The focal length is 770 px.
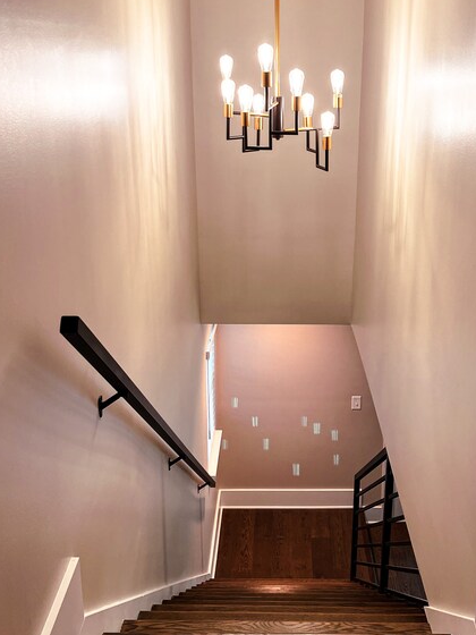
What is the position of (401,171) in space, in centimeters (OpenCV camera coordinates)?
(76, -67, 347)

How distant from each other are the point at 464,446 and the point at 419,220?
1032mm

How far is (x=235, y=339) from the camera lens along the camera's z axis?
7.37 meters

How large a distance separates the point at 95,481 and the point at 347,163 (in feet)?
10.6

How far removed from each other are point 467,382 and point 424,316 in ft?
2.24

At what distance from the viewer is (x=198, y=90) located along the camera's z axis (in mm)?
4914

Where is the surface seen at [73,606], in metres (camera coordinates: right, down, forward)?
(-0.44, 0.77, 2.16)

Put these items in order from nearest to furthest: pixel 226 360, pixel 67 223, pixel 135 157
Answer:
pixel 67 223, pixel 135 157, pixel 226 360

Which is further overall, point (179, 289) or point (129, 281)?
point (179, 289)

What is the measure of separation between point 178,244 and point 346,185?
4.44 feet

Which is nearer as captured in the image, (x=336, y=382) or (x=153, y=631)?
(x=153, y=631)

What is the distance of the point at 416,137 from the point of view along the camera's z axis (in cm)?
312

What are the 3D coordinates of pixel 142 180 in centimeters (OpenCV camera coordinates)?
(-41, -59, 330)

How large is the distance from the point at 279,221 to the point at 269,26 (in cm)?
131

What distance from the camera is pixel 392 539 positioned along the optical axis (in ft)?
23.4

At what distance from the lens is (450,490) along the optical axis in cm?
257

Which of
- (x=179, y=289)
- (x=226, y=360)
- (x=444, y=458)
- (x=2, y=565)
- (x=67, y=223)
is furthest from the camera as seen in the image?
(x=226, y=360)

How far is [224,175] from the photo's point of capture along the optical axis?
5.18m

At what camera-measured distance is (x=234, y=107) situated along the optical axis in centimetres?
474

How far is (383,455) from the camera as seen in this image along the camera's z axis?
15.8ft

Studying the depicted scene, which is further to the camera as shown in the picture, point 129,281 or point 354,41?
point 354,41

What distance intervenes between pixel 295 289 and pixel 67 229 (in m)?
3.52

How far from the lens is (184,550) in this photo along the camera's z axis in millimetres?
4968
